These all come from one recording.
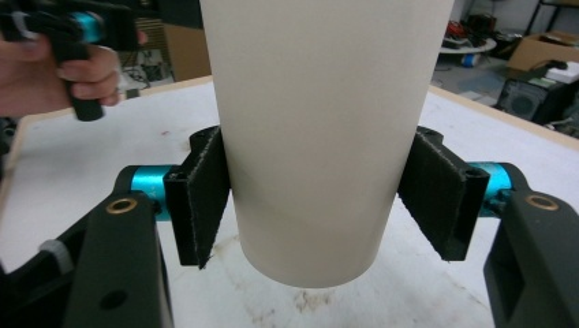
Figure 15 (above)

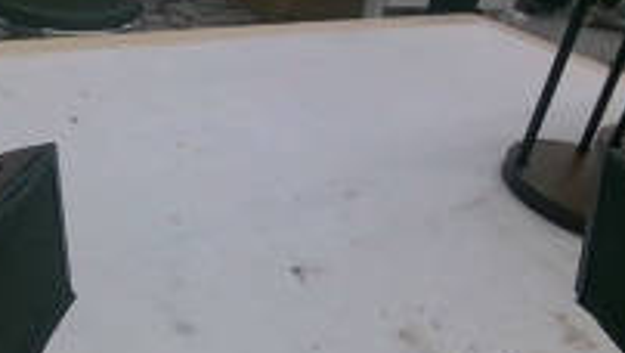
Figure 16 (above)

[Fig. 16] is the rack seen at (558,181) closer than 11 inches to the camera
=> no
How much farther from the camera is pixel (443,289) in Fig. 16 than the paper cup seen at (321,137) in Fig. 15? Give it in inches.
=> 8.7 inches
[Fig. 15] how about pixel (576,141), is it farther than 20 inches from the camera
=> no
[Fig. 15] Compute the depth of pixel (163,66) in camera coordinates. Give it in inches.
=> 78.3 inches
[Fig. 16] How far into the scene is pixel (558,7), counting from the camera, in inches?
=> 140.9 inches
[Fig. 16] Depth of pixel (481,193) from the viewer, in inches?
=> 14.9 inches
